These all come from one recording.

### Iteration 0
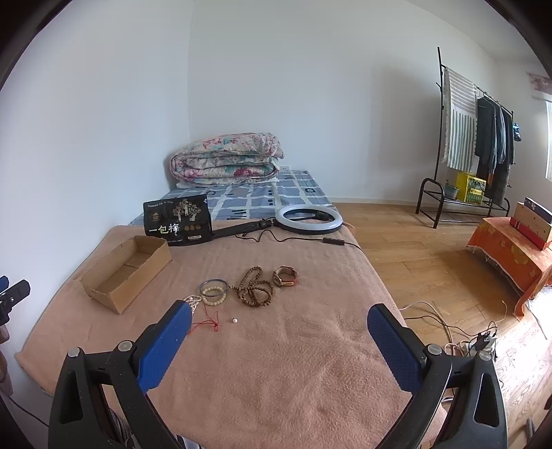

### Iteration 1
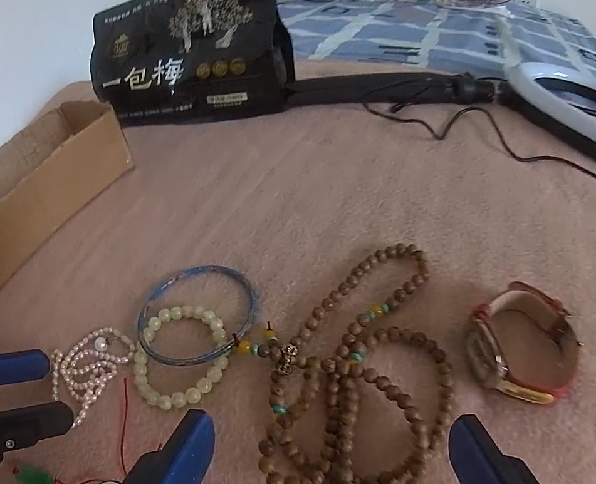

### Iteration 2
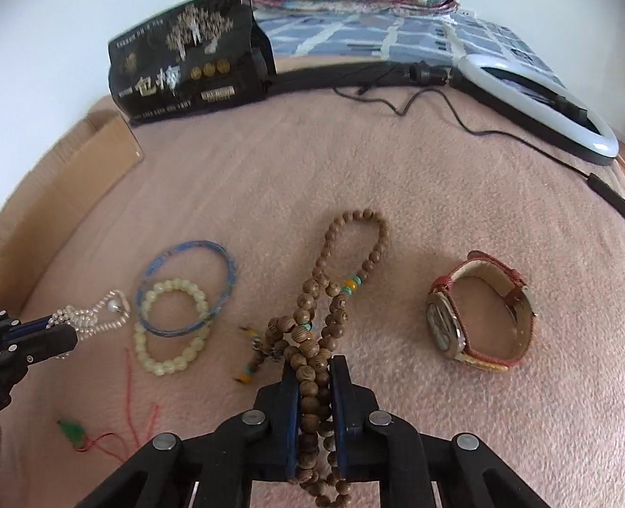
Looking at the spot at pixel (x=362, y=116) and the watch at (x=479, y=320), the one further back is the spot at pixel (x=362, y=116).
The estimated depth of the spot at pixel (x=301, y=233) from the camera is 176 millimeters.
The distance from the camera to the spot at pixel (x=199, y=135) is 274 millimeters.
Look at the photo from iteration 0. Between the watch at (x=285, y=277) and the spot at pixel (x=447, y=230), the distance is 1755 millimeters.
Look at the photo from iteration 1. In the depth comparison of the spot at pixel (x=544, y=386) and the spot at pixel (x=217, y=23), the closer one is the spot at pixel (x=544, y=386).
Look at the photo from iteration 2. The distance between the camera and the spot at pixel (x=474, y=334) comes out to 126 millimeters.
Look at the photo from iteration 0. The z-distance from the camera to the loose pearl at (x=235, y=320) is 389 millimeters.
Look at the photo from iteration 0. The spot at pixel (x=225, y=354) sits 324 millimeters from the camera.
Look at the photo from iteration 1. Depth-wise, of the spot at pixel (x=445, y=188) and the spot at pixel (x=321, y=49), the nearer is the spot at pixel (x=445, y=188).
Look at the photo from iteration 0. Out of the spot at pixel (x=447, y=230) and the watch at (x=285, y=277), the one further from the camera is the spot at pixel (x=447, y=230).
